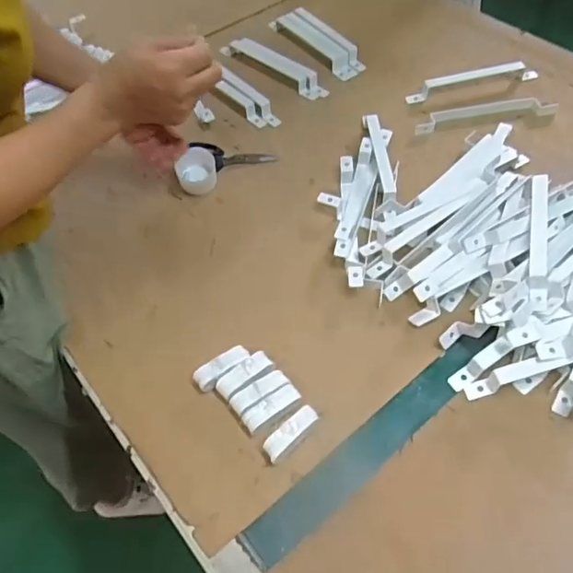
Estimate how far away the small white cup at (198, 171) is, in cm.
88.5
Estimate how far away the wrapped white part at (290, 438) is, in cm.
63.8
